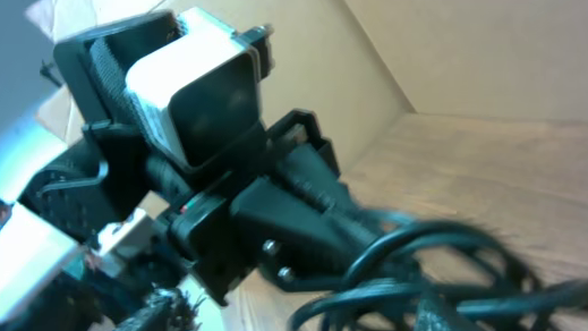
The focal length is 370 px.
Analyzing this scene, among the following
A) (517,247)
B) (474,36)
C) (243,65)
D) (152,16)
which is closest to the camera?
(243,65)

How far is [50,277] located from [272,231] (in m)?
0.289

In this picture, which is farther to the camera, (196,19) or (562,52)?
(562,52)

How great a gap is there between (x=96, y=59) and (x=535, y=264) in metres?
0.581

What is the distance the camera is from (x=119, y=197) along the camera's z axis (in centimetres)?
24.6

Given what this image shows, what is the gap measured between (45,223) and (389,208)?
2.273 feet

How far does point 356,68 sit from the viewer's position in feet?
3.563

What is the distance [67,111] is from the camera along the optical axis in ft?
2.811

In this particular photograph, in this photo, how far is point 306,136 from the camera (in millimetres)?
205

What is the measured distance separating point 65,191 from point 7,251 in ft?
0.441

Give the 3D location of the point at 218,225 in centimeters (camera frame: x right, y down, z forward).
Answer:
(-3.3, 2.6, 16.1)

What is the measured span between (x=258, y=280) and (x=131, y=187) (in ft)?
2.637

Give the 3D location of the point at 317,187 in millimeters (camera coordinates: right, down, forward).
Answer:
(11, 10, 161)

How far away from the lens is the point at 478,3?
2.110ft

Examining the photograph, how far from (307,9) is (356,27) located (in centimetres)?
15.2

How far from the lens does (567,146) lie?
62.3cm

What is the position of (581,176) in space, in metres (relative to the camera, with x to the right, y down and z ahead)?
(0.458, 0.017, 0.562)

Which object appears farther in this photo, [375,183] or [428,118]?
[428,118]

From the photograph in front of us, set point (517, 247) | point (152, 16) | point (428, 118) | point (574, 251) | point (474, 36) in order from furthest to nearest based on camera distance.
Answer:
1. point (428, 118)
2. point (474, 36)
3. point (517, 247)
4. point (574, 251)
5. point (152, 16)

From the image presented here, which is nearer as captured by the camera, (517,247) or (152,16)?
(152,16)

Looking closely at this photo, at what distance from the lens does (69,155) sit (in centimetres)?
25.6

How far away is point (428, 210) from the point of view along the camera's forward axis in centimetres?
74.5

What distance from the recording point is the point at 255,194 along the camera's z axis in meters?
0.161
